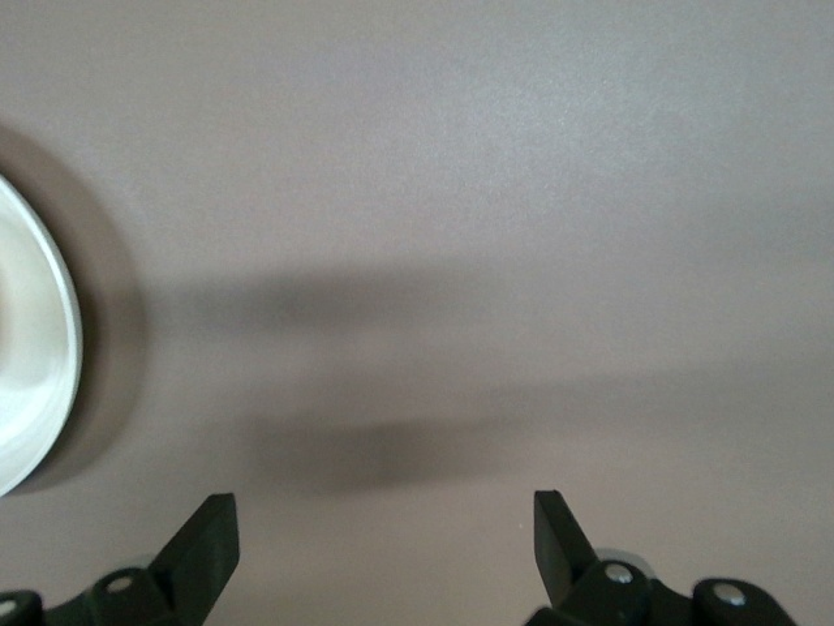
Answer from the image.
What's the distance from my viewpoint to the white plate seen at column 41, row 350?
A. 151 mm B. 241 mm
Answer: B
